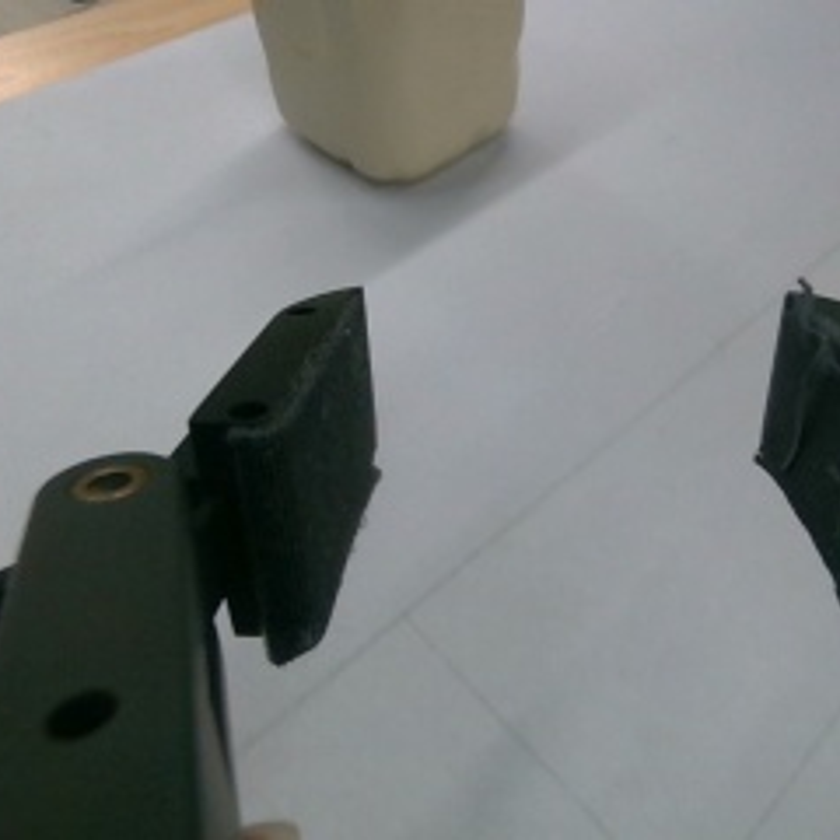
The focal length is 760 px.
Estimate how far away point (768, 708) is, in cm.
18.3
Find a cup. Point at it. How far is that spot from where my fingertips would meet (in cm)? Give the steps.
Where the fingertips would meet: pixel (554, 386), depth ≈ 10.8 cm
Cup: pixel (393, 78), depth ≈ 25.8 cm
Ahead = object depth − fingertip depth = 25.8 − 10.8 = 15.0 cm
Right of the fingertips ≈ -4.8 cm
Down from the fingertips ≈ -11.2 cm
Total distance = √(ahead² + right² + down²) = √(15.0² + (-4.8)² + (-11.2)²) = 19.3 cm
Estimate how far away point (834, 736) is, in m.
0.180
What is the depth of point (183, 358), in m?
0.242
